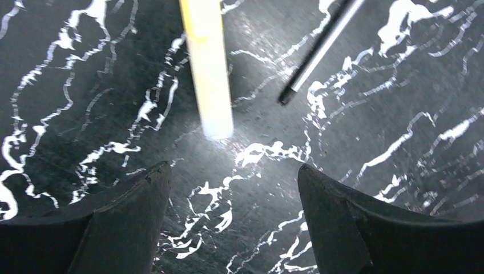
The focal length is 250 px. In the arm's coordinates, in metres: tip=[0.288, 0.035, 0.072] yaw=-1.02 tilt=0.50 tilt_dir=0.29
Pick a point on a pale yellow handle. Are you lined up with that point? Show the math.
Pale yellow handle: pixel (200, 11)
Spot straight below the gripper: (225, 139)
Offset right in the image: about -0.015 m
Offset up in the image: about 0.088 m
Image right, in the arm's axes = (cos(yaw), sin(yaw)) = (cos(-1.02), sin(-1.02)) = (0.523, -0.852)
Image up, in the arm's axes = (-sin(yaw), cos(yaw)) = (0.852, 0.523)
Move = offset right * image right + offset up * image up = -0.015 * (0.523, -0.852) + 0.088 * (0.852, 0.523) = (0.067, 0.059) m
New position = tip + move = (0.288, 0.035) + (0.067, 0.059) = (0.355, 0.094) m
Distance to move = sqrt(0.067^2 + 0.059^2) = 0.089 m
Lined up (within 0.02 m)? 0.089 >= 0.02, so no
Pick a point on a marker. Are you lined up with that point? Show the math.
Marker: pixel (333, 32)
Spot straight below the gripper: (225, 139)
Offset right in the image: about 0.075 m
Offset up in the image: about 0.077 m
Image right, in the arm's axes = (cos(yaw), sin(yaw)) = (cos(-1.02), sin(-1.02)) = (0.523, -0.852)
Image up, in the arm's axes = (-sin(yaw), cos(yaw)) = (0.852, 0.523)
Move = offset right * image right + offset up * image up = 0.075 * (0.523, -0.852) + 0.077 * (0.852, 0.523) = (0.105, -0.024) m
New position = tip + move = (0.288, 0.035) + (0.105, -0.024) = (0.393, 0.011) m
Distance to move = sqrt(0.105^2 + (-0.024)^2) = 0.108 m
Lined up (within 0.02 m)? 0.108 >= 0.02, so no
